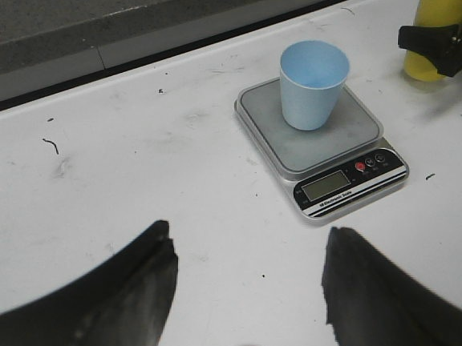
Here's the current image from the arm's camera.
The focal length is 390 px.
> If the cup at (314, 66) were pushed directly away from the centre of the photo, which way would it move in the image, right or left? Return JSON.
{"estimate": "right"}
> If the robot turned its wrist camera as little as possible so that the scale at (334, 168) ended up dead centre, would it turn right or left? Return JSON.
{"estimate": "right"}
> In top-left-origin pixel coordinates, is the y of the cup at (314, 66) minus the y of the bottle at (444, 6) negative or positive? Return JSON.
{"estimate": "positive"}
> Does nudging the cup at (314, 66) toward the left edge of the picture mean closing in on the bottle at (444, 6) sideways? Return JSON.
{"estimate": "no"}
